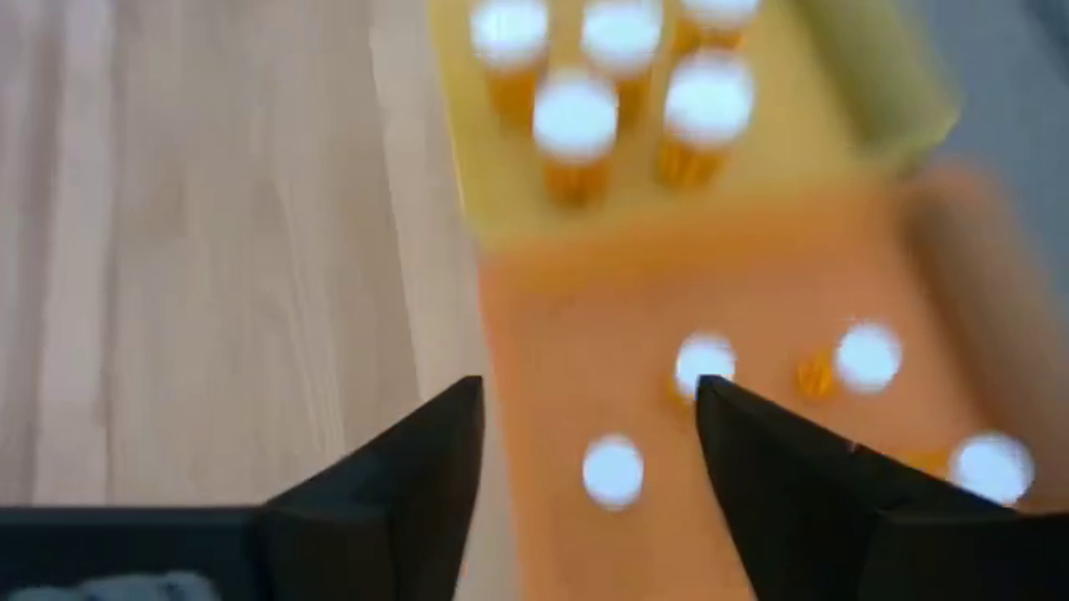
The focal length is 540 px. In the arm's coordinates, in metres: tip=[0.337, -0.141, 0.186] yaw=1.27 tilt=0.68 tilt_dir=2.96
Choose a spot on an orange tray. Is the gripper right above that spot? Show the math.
Orange tray: at (765, 276)
Spot straight below the gripper: (588, 447)
Offset right in the image ≈ 0.104 m
Offset up in the image ≈ 0.095 m
Image right, in the arm's axes = (cos(yaw), sin(yaw)) = (cos(1.27), sin(1.27)) = (0.296, 0.955)
Image up, in the arm's axes = (-sin(yaw), cos(yaw)) = (-0.955, 0.296)
Move = offset right × image right + offset up × image up = 0.104 × (0.296, 0.955) + 0.095 × (-0.955, 0.296) = (-0.060, 0.127) m
Goal = tip + move = (0.337, -0.141) + (-0.060, 0.127) = (0.277, -0.014) m
Distance to move = √((-0.060)² + 0.127²) = 0.140 m
Lined up (within 0.02 m)? 0.140 ≥ 0.02, so no
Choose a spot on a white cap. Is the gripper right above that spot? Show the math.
White cap: at (710, 89)
Spot straight below the gripper: (588, 447)
Offset right in the image ≈ 0.065 m
Offset up in the image ≈ 0.171 m
Image right, in the arm's axes = (cos(yaw), sin(yaw)) = (cos(1.27), sin(1.27)) = (0.296, 0.955)
Image up, in the arm's axes = (-sin(yaw), cos(yaw)) = (-0.955, 0.296)
Move = offset right × image right + offset up × image up = 0.065 × (0.296, 0.955) + 0.171 × (-0.955, 0.296) = (-0.144, 0.113) m
Goal = tip + move = (0.337, -0.141) + (-0.144, 0.113) = (0.193, -0.028) m
Distance to move = √((-0.144)² + 0.113²) = 0.183 m
Lined up (within 0.02 m)? 0.183 ≥ 0.02, so no
